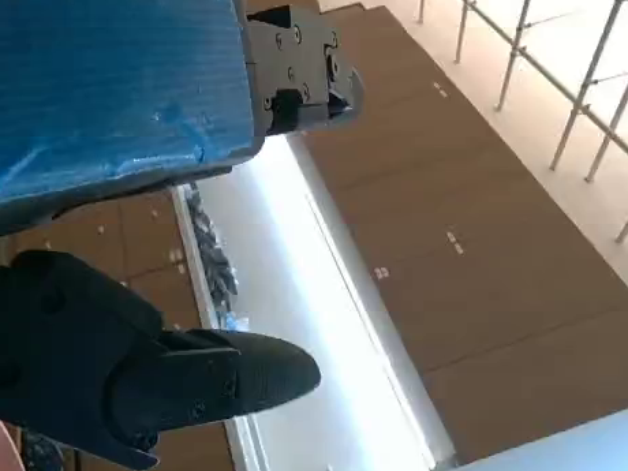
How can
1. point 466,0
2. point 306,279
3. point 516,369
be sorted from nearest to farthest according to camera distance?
1. point 516,369
2. point 306,279
3. point 466,0

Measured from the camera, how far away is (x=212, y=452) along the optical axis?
5.679 feet

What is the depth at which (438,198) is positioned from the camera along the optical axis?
230.8 cm

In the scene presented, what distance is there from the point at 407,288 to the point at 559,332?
1.736 feet

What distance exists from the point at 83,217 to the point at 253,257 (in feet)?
2.76

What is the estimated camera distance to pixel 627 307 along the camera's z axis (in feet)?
6.13

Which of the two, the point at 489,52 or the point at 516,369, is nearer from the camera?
the point at 516,369

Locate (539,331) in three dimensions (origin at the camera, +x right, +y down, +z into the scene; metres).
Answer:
(0.761, 0.326, 1.858)

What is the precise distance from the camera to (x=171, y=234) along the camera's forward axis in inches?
96.31

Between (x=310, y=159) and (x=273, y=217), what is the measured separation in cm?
37.2

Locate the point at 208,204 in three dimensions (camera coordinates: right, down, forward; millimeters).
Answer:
(-575, -169, 2880)

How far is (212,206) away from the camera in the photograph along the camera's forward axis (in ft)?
9.37

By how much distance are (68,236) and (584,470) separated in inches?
87.78

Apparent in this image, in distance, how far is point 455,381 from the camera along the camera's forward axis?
1.79 m

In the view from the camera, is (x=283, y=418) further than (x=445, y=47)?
No

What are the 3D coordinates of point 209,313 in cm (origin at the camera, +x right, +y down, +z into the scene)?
(-43.2, 32.1, 216.6)

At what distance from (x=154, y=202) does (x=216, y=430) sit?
1.24 meters

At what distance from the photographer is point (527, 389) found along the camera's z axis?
1.74 meters

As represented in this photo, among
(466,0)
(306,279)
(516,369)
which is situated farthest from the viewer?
(466,0)

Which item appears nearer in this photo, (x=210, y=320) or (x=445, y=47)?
(x=210, y=320)

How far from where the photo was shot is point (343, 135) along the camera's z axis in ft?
8.72

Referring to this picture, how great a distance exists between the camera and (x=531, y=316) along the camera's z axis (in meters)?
1.90

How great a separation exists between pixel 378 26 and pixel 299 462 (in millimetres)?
2428
